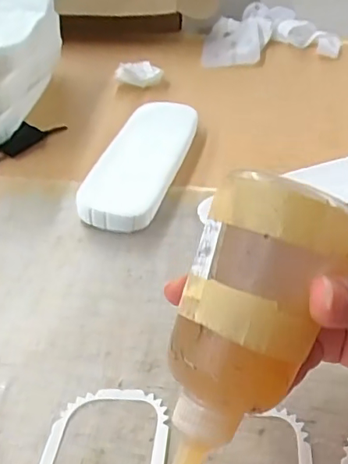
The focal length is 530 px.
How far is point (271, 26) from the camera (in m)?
0.698
